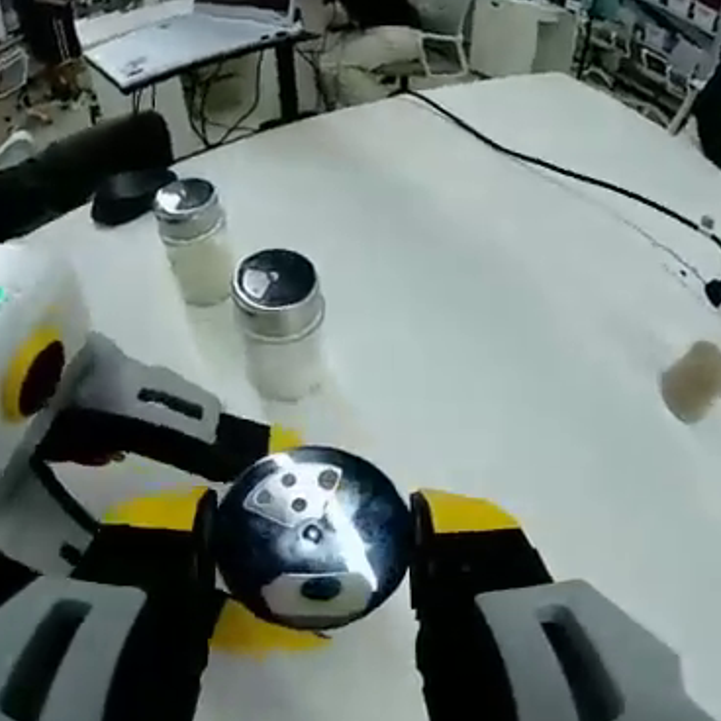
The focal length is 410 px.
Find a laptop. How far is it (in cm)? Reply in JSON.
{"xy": [241, 16], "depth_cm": 53.0}
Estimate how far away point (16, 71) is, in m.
2.257
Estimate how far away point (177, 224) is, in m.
0.252
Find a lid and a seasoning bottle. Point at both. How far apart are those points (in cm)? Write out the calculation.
Lid: at (275, 288), depth ≈ 20.1 cm
Seasoning bottle: at (189, 212), depth ≈ 25.0 cm
Gap across the image ≈ 7.9 cm
Depth gap = 25.0 − 20.1 = 4.9 cm
Straight-line distance = √(gap across the image² + depth gap²) = √(7.9² + 4.9²) = 9.3 cm
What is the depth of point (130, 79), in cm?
39.9
